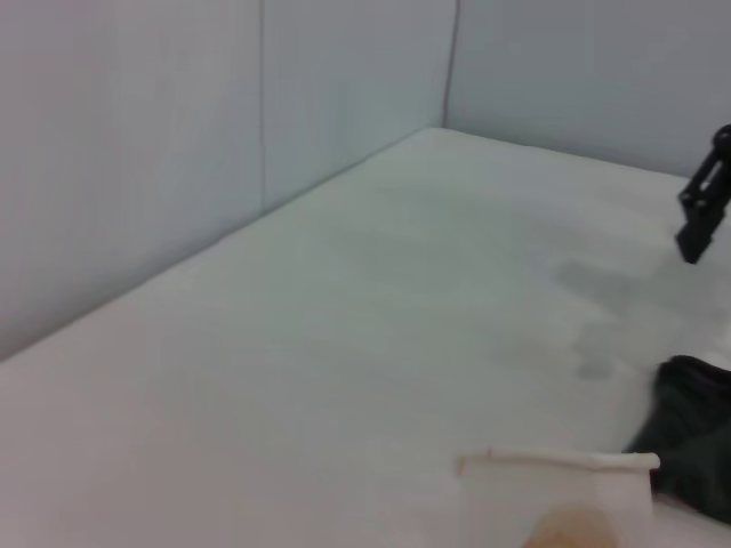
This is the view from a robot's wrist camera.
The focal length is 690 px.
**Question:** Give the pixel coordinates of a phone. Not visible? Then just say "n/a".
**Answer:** n/a

**Question:** Which of the spot at x=532, y=353 and the spot at x=360, y=421 is at the greater distance from the camera?
**Answer:** spot at x=532, y=353

**Question:** Has the rag got more than 70 cm of space between it and the camera? Yes or no? Not visible? Then just say "n/a".
**Answer:** no

**Question:** Find a desk and give the pixel. Not visible? Then just say "n/a".
**Answer:** x=343, y=331

